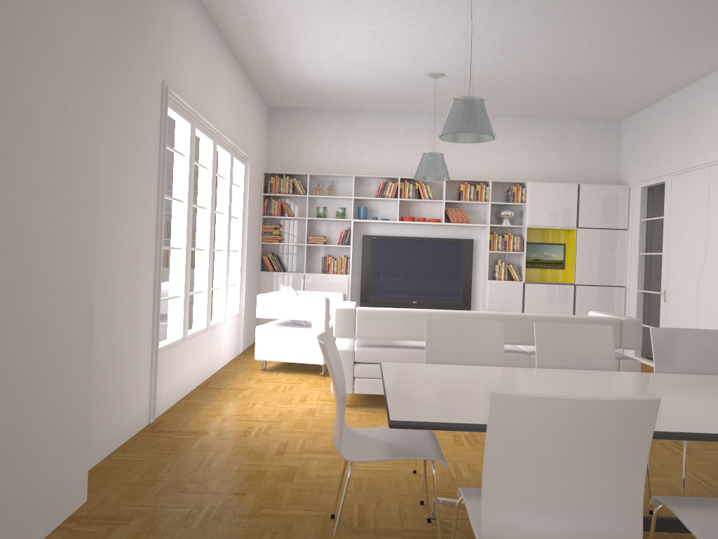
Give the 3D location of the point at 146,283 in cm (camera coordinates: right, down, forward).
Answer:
(-151, 19, 441)

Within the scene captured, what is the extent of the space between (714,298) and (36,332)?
22.0 feet

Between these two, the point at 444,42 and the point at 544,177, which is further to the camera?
the point at 544,177

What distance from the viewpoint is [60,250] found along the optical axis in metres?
2.77

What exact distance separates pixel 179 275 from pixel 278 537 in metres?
3.00

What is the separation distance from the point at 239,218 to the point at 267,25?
2.53m

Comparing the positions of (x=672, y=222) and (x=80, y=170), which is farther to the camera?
(x=672, y=222)

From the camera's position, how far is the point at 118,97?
379 cm

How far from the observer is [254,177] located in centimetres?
848

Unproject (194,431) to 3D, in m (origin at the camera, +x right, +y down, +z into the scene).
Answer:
(-1.17, 1.24, 4.41)

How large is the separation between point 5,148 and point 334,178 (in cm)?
718

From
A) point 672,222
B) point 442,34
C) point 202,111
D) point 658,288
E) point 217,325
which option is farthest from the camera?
point 658,288

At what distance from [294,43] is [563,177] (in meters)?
4.89

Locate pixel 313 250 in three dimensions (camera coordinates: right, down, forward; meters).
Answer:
(-0.69, -0.09, 9.40)

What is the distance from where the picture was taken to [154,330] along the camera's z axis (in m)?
4.57

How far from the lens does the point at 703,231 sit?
7041mm

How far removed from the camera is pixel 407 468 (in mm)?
3816

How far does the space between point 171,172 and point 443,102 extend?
4.81 meters

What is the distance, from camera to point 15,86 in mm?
2370

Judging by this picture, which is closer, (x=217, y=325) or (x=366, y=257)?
(x=217, y=325)

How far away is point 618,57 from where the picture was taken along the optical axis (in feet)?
21.6

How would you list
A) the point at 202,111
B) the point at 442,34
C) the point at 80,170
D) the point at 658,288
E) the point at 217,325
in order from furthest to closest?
the point at 658,288
the point at 217,325
the point at 442,34
the point at 202,111
the point at 80,170

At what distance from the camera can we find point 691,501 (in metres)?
2.17
